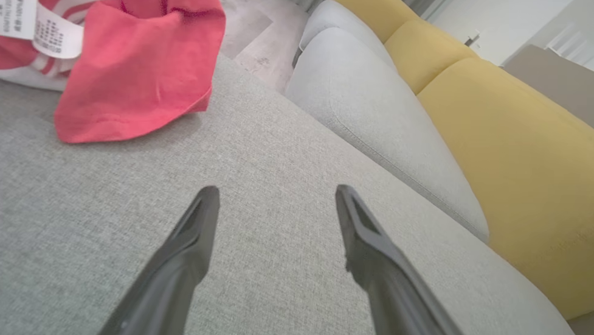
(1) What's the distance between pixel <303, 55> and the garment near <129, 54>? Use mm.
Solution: 1282 mm
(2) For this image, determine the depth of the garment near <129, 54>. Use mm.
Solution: 167 mm
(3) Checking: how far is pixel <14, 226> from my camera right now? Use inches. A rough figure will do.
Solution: 5 in
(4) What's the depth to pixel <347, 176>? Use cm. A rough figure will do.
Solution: 34 cm
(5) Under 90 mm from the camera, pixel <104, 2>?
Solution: no
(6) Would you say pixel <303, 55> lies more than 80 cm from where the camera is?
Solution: yes
